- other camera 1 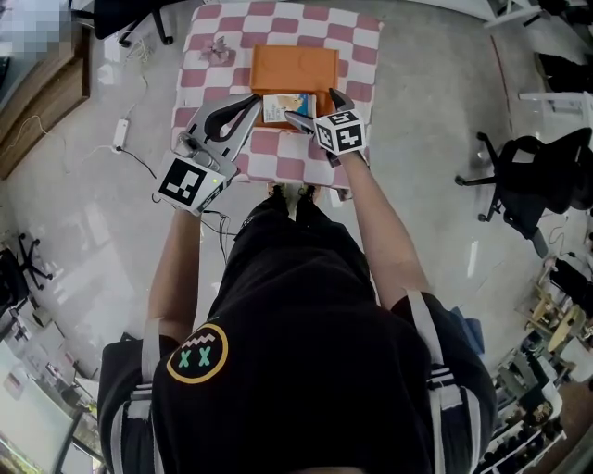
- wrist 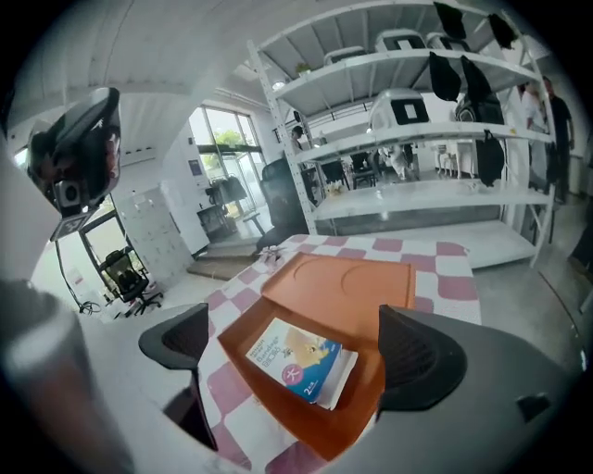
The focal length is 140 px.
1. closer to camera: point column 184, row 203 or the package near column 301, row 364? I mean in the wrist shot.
The package near column 301, row 364
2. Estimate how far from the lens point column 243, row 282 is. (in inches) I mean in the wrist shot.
17.0 inches
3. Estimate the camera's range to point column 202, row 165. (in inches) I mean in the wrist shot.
123.9 inches
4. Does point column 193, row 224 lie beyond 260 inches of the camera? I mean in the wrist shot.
No
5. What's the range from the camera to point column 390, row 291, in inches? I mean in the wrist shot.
6.8 inches
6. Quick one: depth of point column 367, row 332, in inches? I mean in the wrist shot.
5.4 inches
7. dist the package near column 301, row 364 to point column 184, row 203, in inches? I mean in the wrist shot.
142.1 inches
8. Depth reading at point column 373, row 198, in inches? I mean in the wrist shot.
32.5 inches
